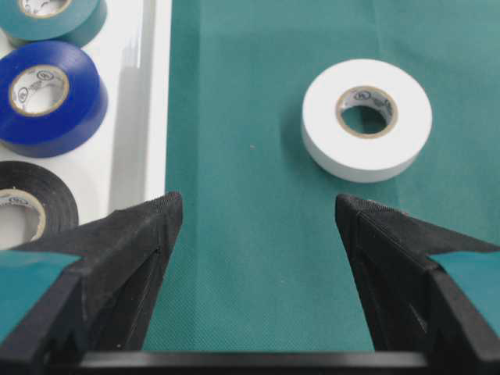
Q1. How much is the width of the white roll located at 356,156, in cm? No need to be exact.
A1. 8 centimeters

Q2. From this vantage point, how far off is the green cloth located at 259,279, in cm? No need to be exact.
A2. 28 centimeters

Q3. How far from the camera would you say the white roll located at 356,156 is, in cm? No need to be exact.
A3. 28 centimeters

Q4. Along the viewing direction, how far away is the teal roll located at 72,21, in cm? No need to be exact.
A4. 33 centimeters

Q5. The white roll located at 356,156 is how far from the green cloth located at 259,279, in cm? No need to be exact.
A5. 9 centimeters

